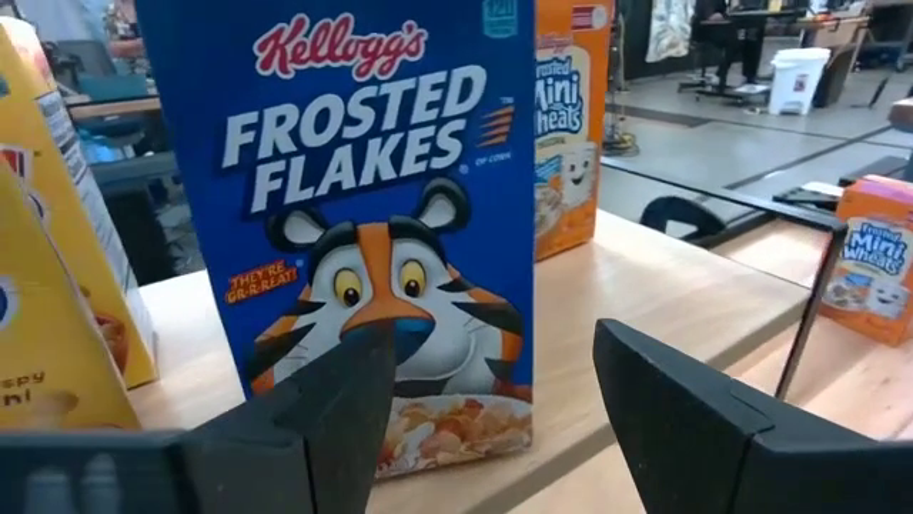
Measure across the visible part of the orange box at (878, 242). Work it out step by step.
Actual size: about 13.0 cm
Opposite edges: (863, 332), (889, 179)
Apparent size = sqrt((889 - 863)^2 + (332 - 179)^2) = 155 px
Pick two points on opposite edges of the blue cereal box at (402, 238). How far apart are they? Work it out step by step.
Actual size: about 7.5 cm
Opposite edges: (199, 238), (532, 238)
Apparent size = 532 - 199 = 333 px
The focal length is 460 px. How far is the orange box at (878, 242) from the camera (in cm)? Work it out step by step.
Depth = focal length * actual size / apparent size = 460 * 13.0 / 155 = 38.6 cm
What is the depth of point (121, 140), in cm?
310.4
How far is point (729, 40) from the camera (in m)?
5.107
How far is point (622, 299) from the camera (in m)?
0.201
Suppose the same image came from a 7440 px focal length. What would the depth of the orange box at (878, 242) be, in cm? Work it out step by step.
Depth = focal length * actual size / apparent size = 7440 * 13.0 / 155 = 624.0 cm
